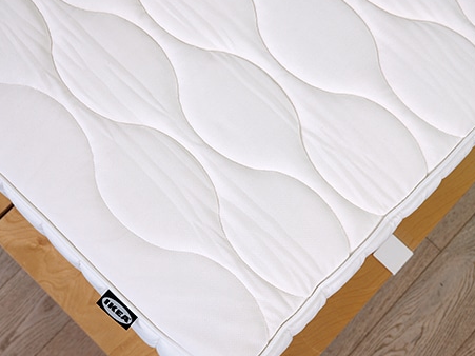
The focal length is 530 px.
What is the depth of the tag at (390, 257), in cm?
86.1
